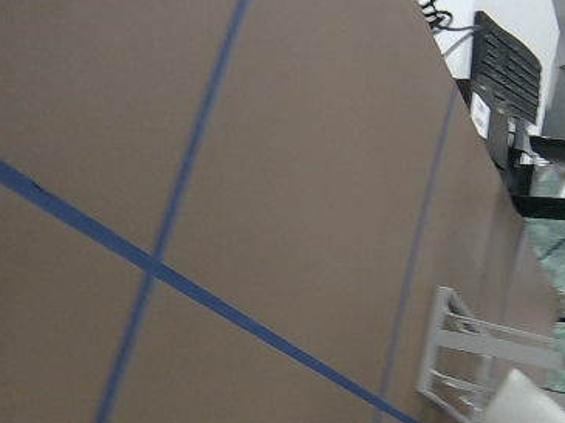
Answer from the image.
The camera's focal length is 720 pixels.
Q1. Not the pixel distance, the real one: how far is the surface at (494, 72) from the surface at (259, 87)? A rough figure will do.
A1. ~88 cm.

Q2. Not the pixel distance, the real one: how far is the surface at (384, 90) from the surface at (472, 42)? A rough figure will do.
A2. ~59 cm.

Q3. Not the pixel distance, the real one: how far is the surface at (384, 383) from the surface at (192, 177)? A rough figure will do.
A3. ~40 cm.

